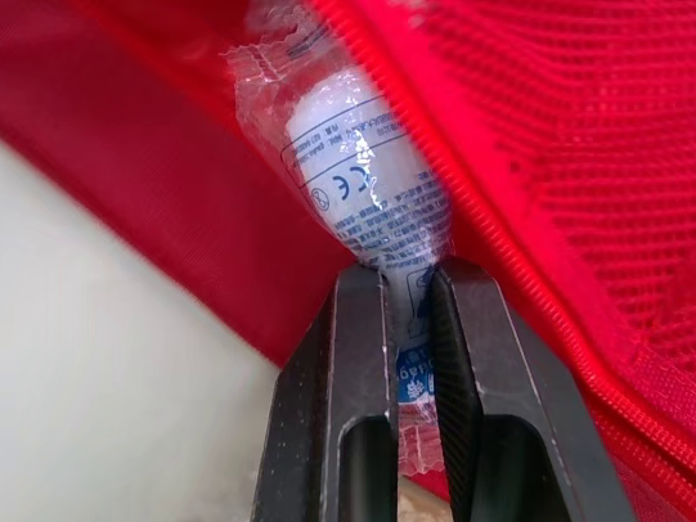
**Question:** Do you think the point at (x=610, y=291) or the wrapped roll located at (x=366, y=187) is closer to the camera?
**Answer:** the wrapped roll located at (x=366, y=187)

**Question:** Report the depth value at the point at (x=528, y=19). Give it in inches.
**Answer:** about 4.1 in

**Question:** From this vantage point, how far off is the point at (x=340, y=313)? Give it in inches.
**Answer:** about 2.9 in

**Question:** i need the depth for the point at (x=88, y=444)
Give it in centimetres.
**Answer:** about 10.8 cm

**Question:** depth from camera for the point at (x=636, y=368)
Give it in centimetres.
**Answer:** about 9.7 cm

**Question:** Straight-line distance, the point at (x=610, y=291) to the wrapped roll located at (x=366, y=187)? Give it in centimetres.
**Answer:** about 5.7 cm

